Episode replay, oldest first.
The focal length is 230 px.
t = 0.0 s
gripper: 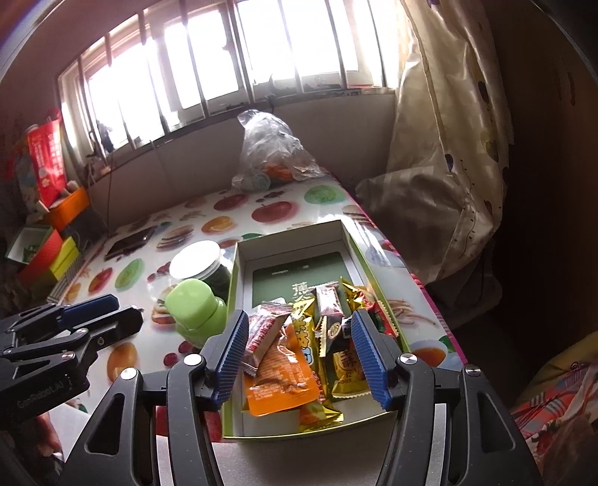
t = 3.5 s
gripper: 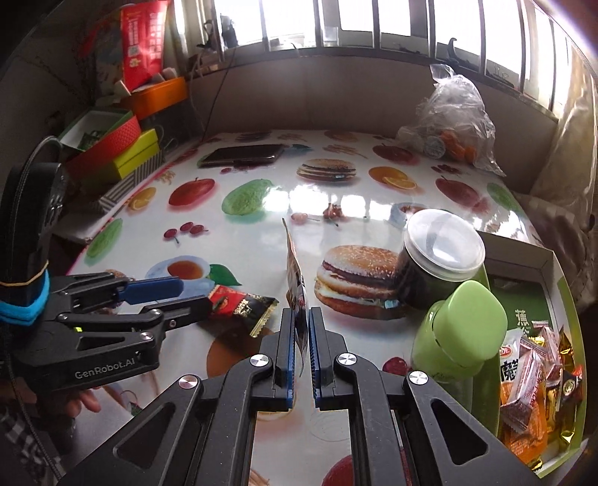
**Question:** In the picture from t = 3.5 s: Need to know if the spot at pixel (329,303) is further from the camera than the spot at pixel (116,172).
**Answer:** no

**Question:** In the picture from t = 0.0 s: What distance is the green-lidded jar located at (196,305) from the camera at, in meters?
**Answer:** 0.194 metres

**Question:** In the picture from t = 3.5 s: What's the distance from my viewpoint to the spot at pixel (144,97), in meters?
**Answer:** 0.374 metres

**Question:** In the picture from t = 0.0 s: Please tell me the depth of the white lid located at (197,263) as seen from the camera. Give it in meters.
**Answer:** 0.252 metres

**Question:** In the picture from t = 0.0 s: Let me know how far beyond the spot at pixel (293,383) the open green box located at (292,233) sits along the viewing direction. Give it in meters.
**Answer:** 0.156 metres

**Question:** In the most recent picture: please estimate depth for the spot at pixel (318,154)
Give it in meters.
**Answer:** 0.398 metres

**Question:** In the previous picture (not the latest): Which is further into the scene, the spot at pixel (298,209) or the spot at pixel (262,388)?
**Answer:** the spot at pixel (298,209)

